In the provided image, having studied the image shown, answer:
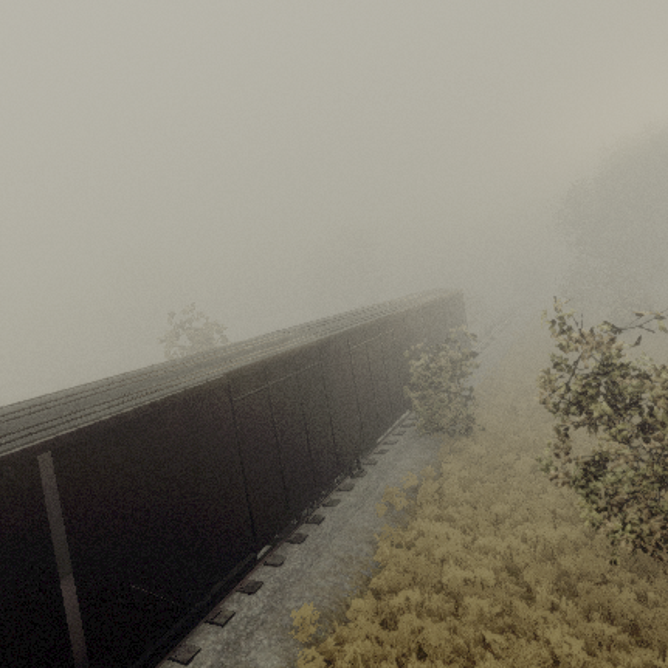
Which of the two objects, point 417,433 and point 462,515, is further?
point 417,433

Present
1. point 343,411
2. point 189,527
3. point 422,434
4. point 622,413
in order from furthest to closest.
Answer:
point 422,434, point 343,411, point 622,413, point 189,527

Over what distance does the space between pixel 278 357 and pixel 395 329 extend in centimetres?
848

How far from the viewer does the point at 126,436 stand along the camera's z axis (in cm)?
723

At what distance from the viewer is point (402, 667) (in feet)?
30.0

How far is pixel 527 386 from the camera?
2569 cm

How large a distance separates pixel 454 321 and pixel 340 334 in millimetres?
14773

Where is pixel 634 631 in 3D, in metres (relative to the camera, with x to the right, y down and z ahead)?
(5.15, 5.18, 9.59)

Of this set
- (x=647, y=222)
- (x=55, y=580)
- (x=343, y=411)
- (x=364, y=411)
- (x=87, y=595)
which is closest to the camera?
(x=55, y=580)

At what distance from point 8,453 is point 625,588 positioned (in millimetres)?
11270

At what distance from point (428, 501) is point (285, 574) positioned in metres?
5.14

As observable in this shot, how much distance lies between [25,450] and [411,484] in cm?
1140

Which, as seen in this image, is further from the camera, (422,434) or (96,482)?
(422,434)

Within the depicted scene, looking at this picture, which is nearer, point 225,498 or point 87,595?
point 87,595

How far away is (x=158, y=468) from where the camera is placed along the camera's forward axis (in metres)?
7.76

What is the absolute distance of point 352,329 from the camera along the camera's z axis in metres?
15.2

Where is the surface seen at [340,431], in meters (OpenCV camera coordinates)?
(0.08, 2.67, 13.82)
